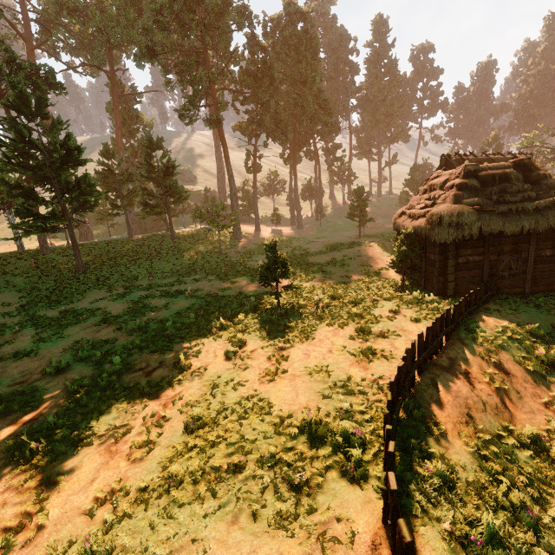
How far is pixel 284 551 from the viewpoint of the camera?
3.87 m

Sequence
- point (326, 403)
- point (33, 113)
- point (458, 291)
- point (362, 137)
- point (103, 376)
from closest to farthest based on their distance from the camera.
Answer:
point (326, 403) < point (103, 376) < point (458, 291) < point (33, 113) < point (362, 137)

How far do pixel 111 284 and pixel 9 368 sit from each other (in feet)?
39.5

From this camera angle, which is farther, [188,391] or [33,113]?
[33,113]

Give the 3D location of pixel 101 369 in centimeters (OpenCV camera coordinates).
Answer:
(-629, 331, 994)

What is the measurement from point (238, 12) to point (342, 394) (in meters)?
39.0

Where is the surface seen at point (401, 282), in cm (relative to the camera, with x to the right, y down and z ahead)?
(772, 30, 1734)

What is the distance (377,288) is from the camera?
15.9 m

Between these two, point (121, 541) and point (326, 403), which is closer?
point (121, 541)

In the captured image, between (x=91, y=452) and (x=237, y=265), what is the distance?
20.0 metres

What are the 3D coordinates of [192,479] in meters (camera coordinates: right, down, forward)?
(-1.55, 3.72, 5.10)

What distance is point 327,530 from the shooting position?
411cm

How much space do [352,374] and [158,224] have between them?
152 ft

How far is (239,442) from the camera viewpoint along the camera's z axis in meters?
5.87

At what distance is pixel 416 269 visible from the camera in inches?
626

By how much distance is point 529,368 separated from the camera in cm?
849

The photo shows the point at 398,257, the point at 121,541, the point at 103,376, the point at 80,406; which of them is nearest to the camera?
the point at 121,541

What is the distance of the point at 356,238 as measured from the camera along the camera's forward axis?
35.5m

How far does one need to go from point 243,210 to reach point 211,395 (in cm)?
4424

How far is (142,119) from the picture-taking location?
45.1 m

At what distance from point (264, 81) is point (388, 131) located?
3583 centimetres

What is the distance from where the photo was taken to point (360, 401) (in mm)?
6863

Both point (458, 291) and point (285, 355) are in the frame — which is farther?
point (458, 291)
